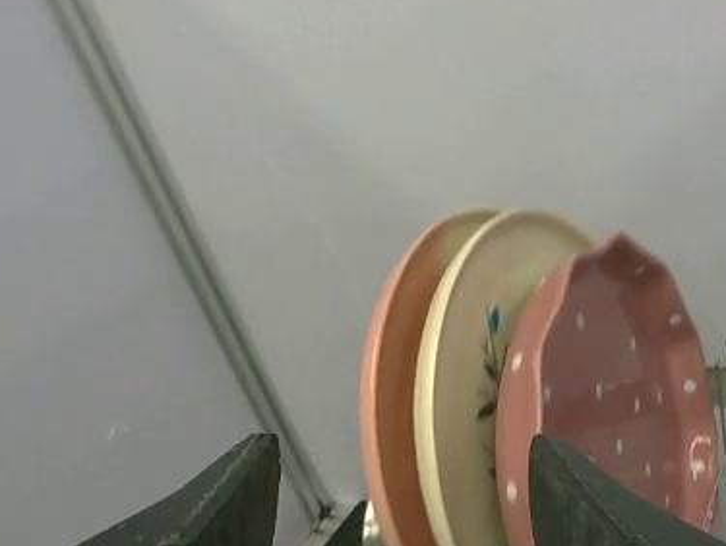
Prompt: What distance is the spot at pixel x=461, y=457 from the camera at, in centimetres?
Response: Around 28.6 centimetres.

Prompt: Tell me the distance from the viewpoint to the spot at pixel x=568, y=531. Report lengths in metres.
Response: Maybe 0.107 metres.

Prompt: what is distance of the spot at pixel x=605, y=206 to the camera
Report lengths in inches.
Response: About 23.8 inches.

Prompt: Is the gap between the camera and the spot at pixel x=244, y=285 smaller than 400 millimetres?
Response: no

